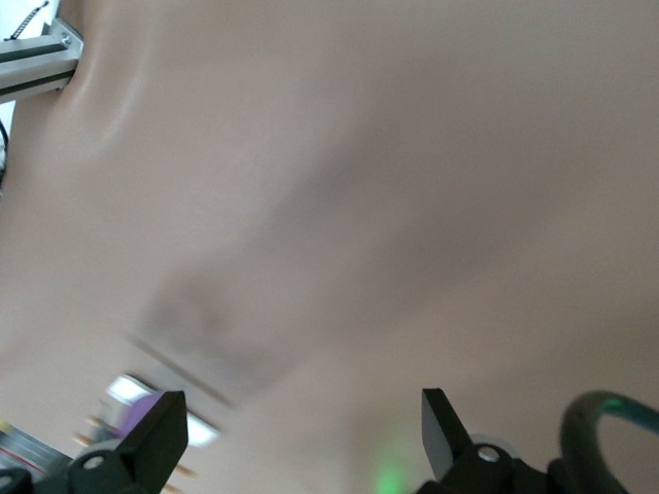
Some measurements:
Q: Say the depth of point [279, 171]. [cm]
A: 49.5 centimetres.
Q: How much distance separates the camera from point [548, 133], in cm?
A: 39.8 centimetres.
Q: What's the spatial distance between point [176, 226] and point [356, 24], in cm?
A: 37.3 centimetres.
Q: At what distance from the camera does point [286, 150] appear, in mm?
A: 477 millimetres.
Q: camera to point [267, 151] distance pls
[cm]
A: 48.3 centimetres.
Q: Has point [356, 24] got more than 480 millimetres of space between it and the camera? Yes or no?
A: No.
